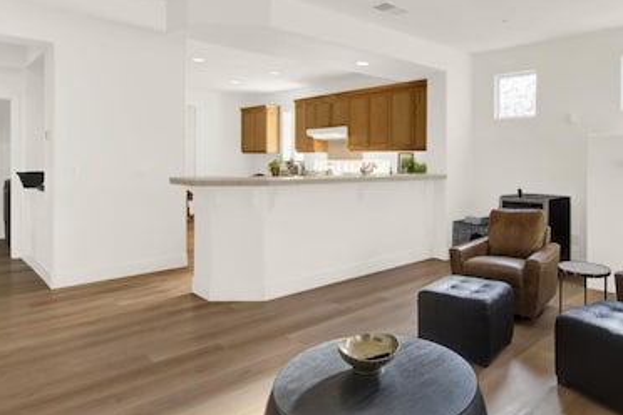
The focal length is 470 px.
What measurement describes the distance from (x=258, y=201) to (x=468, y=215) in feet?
10.2

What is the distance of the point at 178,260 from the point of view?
592 centimetres

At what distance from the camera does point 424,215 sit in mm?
5978

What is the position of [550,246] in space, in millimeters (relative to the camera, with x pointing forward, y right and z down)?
(3782, 2064, 344)

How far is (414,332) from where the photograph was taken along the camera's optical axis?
3.58 m

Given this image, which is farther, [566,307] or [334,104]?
[334,104]

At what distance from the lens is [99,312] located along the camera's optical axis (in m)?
4.41

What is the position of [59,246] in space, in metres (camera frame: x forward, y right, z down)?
(5.22, -2.41, 0.35)

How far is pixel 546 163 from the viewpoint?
206 inches

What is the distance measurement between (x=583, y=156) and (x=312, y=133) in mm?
4617

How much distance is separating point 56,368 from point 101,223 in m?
2.33

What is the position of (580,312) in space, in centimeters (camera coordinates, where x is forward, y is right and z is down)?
(258, 158, 62)

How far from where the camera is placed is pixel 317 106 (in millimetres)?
8182

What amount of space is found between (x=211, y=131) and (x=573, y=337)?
855 centimetres

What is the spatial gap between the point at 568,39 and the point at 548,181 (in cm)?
170

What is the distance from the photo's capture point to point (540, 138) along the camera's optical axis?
17.3ft

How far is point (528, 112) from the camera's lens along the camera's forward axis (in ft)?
17.8

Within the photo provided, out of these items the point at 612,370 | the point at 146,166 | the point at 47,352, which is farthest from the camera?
the point at 146,166

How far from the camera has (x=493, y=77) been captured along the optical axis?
5.71 metres

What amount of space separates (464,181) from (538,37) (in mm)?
2051

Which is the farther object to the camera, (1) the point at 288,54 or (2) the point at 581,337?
(1) the point at 288,54

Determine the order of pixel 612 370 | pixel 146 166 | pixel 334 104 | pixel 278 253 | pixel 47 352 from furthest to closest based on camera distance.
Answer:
pixel 334 104 → pixel 146 166 → pixel 278 253 → pixel 47 352 → pixel 612 370

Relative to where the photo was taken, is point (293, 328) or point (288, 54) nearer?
point (293, 328)
